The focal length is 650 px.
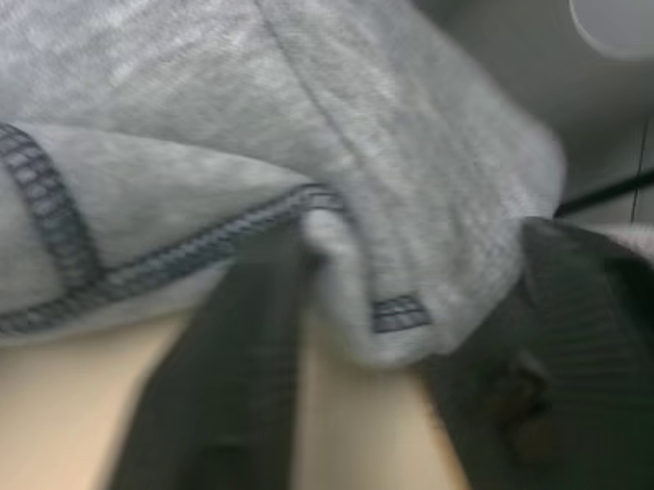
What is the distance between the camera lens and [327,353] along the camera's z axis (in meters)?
0.110

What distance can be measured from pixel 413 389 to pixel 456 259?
0.023 m

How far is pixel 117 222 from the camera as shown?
0.317ft

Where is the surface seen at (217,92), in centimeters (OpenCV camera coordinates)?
(-1.7, -2.4, 10.1)

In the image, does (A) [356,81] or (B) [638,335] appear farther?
(A) [356,81]

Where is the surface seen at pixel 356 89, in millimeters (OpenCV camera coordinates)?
(5, -26, 105)

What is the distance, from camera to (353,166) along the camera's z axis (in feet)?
0.335

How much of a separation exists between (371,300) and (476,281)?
0.064 ft

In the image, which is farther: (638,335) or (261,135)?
(261,135)

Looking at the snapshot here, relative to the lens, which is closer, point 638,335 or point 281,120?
point 638,335

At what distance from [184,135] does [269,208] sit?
1.8cm

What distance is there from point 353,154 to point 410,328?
3.1 cm

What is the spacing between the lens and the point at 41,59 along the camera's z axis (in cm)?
9.7

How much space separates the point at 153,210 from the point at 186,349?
0.031m

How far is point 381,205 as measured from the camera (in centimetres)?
10.3

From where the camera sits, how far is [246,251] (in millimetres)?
95

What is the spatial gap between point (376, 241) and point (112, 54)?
0.165ft

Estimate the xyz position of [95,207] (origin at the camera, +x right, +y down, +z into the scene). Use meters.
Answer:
(-0.034, -0.006, 0.095)

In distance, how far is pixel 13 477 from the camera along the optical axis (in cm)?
11.0

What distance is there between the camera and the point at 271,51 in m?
0.103

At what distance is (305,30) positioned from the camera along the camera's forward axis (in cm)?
10.6
